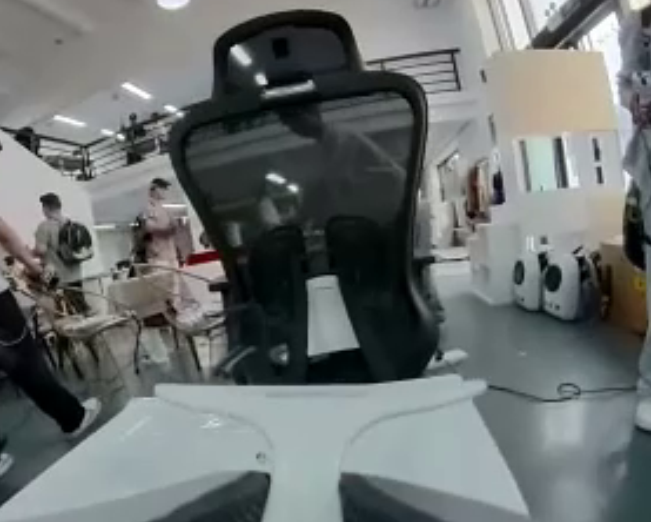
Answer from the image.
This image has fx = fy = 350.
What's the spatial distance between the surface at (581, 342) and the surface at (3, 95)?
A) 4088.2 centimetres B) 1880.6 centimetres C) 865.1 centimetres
C) 865.1 centimetres
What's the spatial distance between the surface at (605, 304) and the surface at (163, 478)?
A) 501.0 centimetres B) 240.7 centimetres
B) 240.7 centimetres
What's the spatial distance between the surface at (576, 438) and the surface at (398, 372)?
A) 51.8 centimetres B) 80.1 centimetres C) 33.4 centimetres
B) 80.1 centimetres
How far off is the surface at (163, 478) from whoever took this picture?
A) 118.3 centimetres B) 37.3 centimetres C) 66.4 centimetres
B) 37.3 centimetres
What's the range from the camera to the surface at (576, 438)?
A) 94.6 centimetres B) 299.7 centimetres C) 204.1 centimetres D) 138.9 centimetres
A) 94.6 centimetres
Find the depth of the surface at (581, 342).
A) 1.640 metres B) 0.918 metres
A) 1.640 metres
